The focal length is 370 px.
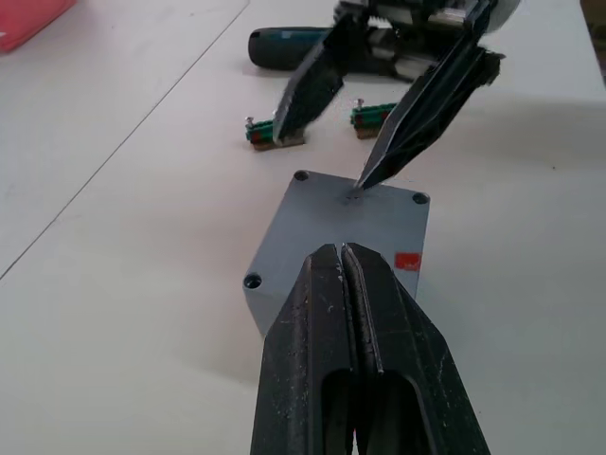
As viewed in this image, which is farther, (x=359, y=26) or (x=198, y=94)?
(x=198, y=94)

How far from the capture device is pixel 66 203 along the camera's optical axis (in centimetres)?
28.2

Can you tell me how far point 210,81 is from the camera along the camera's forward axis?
373mm

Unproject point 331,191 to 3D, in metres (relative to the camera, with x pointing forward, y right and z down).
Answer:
(0.187, 0.014, -0.017)

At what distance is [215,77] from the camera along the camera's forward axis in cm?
37.7

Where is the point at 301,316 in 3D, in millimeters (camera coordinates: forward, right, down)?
(68, 0, 17)

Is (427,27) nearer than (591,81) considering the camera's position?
Yes

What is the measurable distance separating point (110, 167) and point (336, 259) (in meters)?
0.281

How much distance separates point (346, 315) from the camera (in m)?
0.067

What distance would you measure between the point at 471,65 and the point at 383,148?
0.049m

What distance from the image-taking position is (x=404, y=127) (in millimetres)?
151

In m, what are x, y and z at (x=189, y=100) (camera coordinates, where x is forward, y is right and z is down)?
(0.354, -0.107, -0.117)

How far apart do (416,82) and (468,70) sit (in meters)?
0.021

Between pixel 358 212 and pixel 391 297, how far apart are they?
11.1 cm

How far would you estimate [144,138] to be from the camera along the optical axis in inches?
12.72

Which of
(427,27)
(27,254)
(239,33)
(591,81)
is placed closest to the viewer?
(427,27)

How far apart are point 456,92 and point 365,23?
5.9 centimetres

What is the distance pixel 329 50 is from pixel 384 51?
2.7 centimetres

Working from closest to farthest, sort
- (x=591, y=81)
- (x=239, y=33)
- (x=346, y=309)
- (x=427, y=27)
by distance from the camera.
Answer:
1. (x=346, y=309)
2. (x=427, y=27)
3. (x=591, y=81)
4. (x=239, y=33)

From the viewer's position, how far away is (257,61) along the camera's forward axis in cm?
36.7

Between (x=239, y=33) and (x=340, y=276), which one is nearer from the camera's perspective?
(x=340, y=276)

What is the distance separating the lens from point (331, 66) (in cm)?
19.0

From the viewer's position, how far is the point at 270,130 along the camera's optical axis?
296mm
